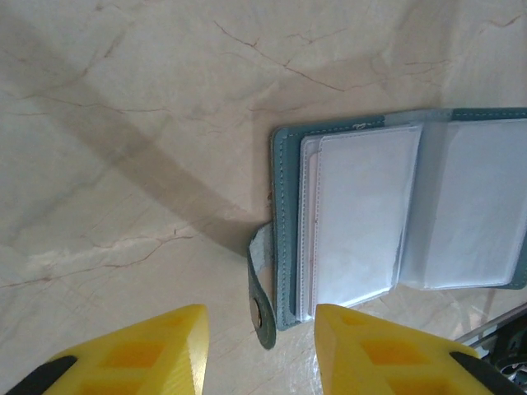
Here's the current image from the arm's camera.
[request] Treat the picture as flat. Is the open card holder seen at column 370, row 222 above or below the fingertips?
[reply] above
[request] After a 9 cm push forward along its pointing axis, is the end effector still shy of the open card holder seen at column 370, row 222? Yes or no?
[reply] no
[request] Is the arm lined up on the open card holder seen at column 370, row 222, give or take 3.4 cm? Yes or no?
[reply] no
